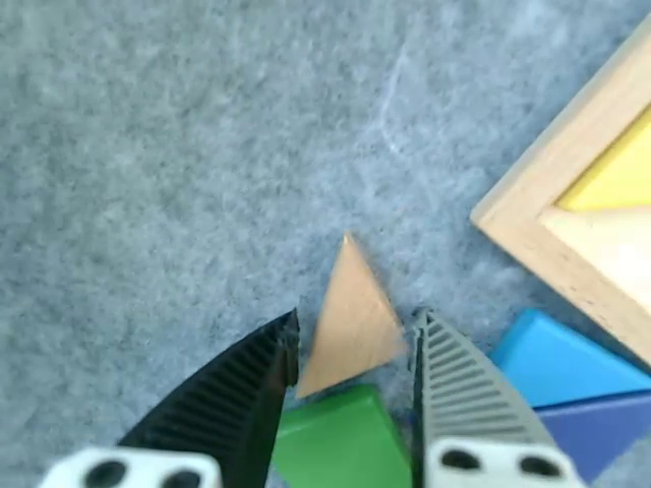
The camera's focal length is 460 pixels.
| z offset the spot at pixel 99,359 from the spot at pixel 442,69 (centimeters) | 3.6 |
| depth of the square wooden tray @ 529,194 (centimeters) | 9.7 |
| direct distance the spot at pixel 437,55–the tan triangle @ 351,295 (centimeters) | 5.7 |
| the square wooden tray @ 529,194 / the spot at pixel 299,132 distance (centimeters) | 5.2 |
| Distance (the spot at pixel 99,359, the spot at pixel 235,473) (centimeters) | 7.6 |
